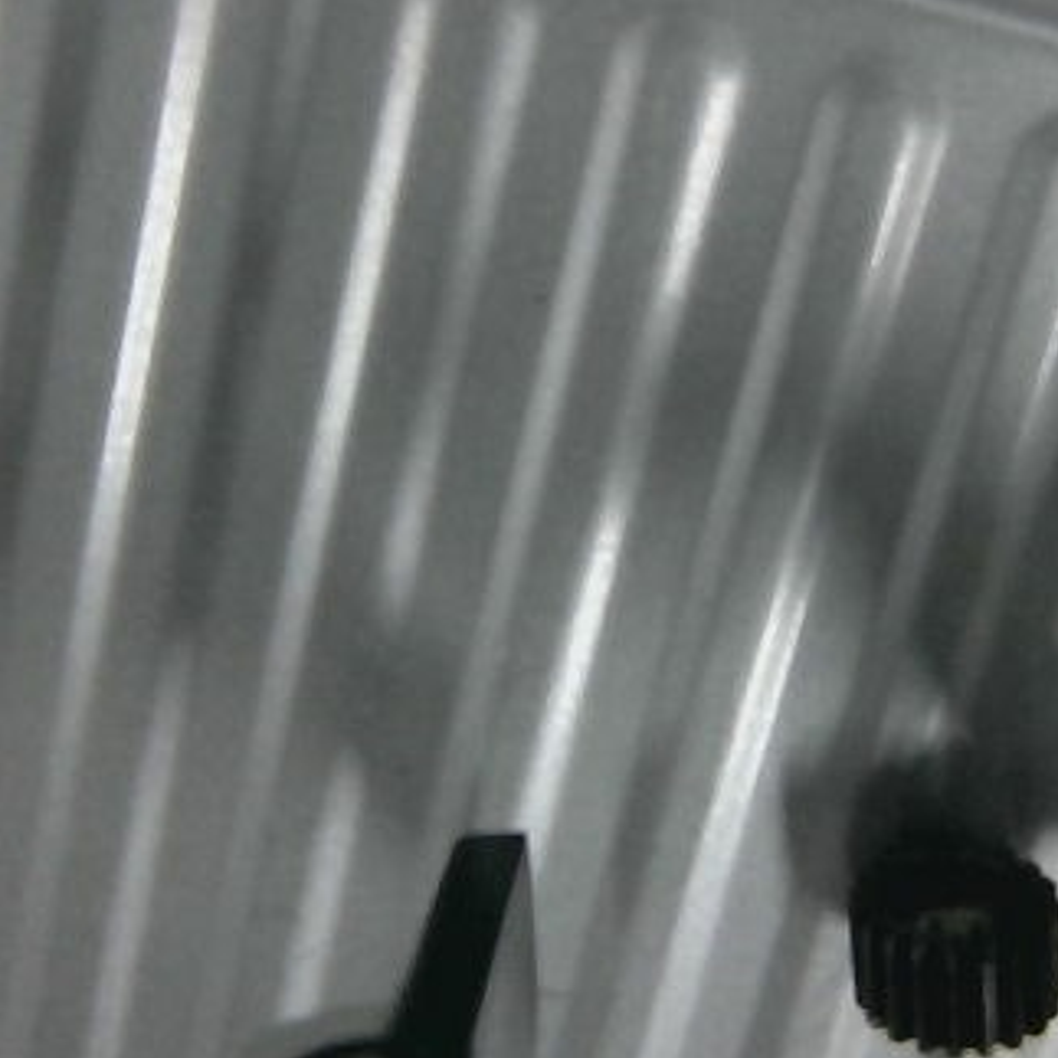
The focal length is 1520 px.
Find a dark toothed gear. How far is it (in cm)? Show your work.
Position in the image: (954, 922)
Opposite edges: (958, 843), (958, 1053)
Size in the image = 1053 − 843 = 210 px
Real size ≈ 2.1 cm
Depth = focal length × real size ÷ size in the image = 1520 × 2.1 ÷ 210 = 15.2 cm
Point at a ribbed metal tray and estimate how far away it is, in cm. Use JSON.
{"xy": [460, 224], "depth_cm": 14.9}
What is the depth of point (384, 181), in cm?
14.8
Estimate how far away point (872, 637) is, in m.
0.160
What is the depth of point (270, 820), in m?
0.163
